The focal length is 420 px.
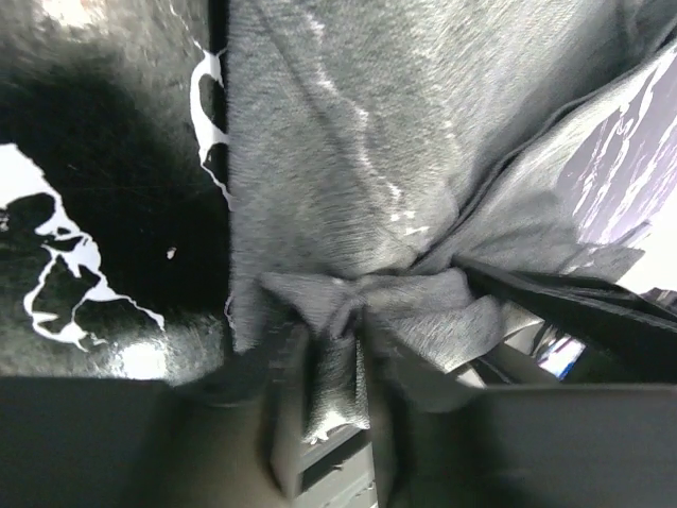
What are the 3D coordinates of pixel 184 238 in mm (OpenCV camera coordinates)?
(-39, -4, 105)

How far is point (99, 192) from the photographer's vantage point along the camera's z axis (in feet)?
0.282

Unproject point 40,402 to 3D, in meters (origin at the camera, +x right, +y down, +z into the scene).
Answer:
(-0.023, 0.012, 0.032)

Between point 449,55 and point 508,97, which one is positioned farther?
point 508,97

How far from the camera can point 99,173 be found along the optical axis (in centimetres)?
8.4

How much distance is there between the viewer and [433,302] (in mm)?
169

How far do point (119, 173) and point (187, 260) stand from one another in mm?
30

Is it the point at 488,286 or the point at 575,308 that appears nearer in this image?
the point at 575,308

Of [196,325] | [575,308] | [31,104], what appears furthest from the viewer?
[575,308]

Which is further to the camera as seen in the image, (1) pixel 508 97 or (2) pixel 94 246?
(1) pixel 508 97

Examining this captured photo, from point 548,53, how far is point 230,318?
0.169 m

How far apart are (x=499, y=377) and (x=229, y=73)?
0.151m

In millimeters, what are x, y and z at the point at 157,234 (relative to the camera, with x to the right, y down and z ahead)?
(-44, -5, 100)

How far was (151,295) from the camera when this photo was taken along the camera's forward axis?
0.107 metres

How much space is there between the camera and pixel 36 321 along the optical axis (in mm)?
91

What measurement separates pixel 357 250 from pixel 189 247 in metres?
0.060

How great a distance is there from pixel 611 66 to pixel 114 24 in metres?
0.240

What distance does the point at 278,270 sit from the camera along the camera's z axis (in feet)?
0.431

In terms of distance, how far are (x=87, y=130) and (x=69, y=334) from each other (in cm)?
4.9

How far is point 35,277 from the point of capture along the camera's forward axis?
86 millimetres

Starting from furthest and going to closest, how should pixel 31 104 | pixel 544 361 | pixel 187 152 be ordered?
pixel 544 361 > pixel 187 152 > pixel 31 104

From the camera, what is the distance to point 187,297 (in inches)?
4.53

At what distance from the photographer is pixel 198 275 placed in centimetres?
11.4
